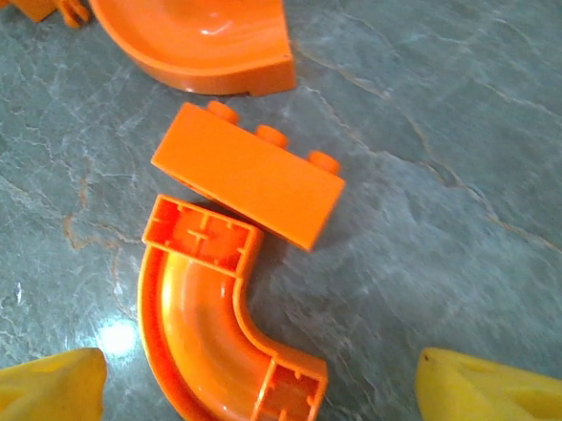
Input: Reading the photo as a north-up map, which of the three-stud orange brick @ (247, 186) or the curved orange arch would you reach first when walking in from its southern edge?
[A] the curved orange arch
[B] the three-stud orange brick
Output: A
Input: If the image were displayed upside down on a monitor, which of the curved orange arch or the three-stud orange brick @ (247, 186) would a viewer see further up the screen?
[A] the curved orange arch
[B] the three-stud orange brick
Output: A
